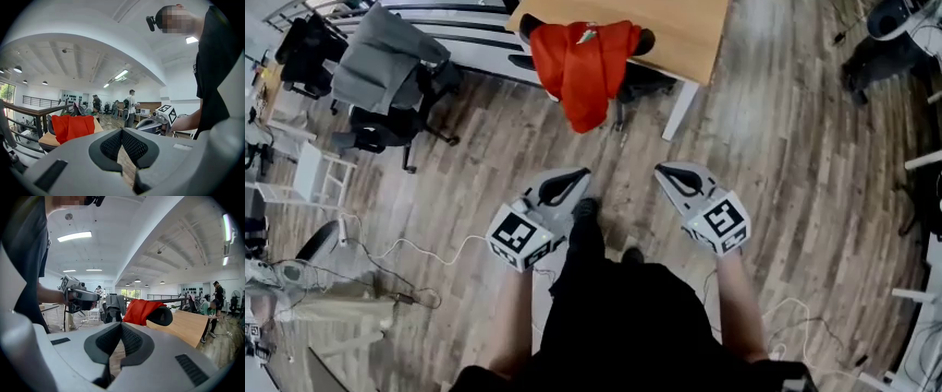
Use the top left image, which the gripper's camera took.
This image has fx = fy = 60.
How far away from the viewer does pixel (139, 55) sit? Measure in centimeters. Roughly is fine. I'd estimate 125 cm.
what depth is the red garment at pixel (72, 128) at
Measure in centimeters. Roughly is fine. The camera is 19 cm from the red garment at pixel (72, 128).
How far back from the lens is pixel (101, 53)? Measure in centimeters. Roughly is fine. 215 cm, roughly.
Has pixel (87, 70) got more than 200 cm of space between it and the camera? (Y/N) Y
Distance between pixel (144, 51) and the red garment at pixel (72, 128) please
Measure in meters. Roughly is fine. Estimated: 2.24 m.
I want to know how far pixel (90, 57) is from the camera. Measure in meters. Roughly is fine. The depth is 2.55 m.
